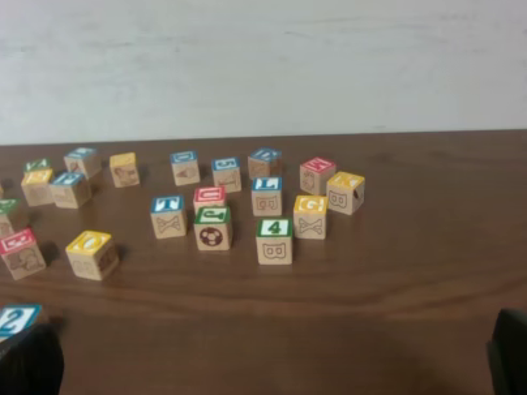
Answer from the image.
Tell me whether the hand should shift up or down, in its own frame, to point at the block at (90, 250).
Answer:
down
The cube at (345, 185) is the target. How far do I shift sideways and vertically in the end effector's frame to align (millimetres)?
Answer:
76 millimetres right, then 91 millimetres down
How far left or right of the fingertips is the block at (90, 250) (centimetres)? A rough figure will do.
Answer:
15 centimetres left
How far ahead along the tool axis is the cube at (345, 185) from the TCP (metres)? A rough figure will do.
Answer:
0.32 metres
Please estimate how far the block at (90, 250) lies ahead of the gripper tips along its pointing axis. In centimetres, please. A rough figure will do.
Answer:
24 centimetres
